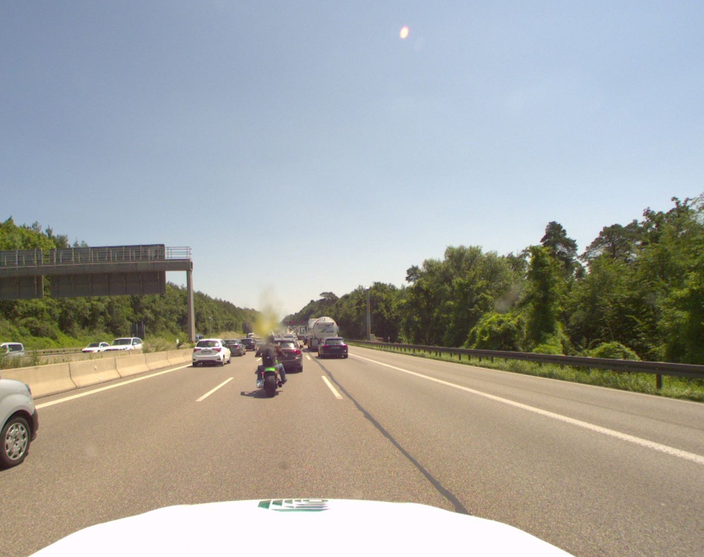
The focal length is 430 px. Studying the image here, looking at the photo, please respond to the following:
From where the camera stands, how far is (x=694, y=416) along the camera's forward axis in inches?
331

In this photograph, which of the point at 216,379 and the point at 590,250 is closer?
the point at 216,379

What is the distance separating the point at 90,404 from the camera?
9.23 m

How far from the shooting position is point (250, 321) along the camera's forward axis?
254ft

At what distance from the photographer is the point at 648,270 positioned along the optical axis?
1552 inches

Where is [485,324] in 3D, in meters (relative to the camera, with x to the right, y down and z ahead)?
(11.67, 4.32, 41.11)

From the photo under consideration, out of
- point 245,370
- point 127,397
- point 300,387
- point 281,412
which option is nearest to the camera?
point 281,412

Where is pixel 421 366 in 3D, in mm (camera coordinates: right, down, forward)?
(3249, 4283, 21641)

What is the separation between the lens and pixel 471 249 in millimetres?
57708

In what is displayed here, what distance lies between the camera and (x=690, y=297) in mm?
25391

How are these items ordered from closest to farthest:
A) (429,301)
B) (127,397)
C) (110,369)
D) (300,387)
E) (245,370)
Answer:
(127,397)
(300,387)
(110,369)
(245,370)
(429,301)

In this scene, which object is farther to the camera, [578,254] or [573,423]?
[578,254]

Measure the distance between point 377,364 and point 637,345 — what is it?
2382 centimetres

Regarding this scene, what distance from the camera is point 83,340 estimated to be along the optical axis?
203 feet

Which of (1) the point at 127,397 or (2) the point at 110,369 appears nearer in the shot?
(1) the point at 127,397

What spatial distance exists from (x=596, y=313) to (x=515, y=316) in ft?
27.7

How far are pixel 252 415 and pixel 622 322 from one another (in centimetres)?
3976

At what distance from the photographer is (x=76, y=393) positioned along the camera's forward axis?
1108 cm

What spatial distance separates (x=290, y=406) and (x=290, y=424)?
70.3 inches

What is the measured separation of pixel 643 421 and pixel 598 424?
85 centimetres

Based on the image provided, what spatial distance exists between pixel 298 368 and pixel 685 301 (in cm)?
2093

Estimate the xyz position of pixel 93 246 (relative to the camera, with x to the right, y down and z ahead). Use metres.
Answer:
(-21.02, -2.68, 32.94)

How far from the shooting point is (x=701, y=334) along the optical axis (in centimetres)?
2516
